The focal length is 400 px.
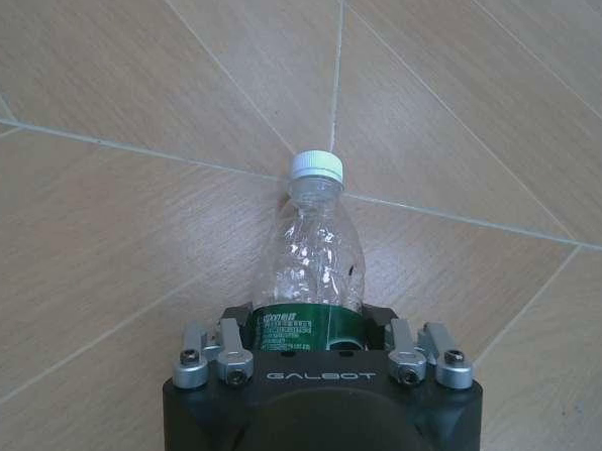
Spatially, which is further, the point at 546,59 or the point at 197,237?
the point at 546,59

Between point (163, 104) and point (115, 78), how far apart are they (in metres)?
0.039

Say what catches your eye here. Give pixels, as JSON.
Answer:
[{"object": "clear plastic bottle", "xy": [316, 247]}]

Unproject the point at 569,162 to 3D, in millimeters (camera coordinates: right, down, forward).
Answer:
(239, -56, 357)

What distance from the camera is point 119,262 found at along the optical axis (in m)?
0.228

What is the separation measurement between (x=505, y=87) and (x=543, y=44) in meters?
0.096

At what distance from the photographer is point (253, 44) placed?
32.1 centimetres

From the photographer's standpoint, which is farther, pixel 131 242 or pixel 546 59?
pixel 546 59

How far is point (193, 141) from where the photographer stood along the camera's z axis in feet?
0.891

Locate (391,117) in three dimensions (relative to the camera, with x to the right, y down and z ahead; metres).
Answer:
(0.074, -0.089, 0.326)

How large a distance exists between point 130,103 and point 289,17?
0.163 m

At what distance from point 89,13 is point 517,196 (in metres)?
0.366

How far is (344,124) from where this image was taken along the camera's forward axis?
0.311m

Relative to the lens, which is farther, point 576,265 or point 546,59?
point 546,59

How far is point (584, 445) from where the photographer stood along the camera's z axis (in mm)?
253

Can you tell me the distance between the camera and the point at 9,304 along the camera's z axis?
0.671 ft

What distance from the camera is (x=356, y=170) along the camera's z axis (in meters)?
0.296

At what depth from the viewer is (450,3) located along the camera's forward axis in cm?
41.1
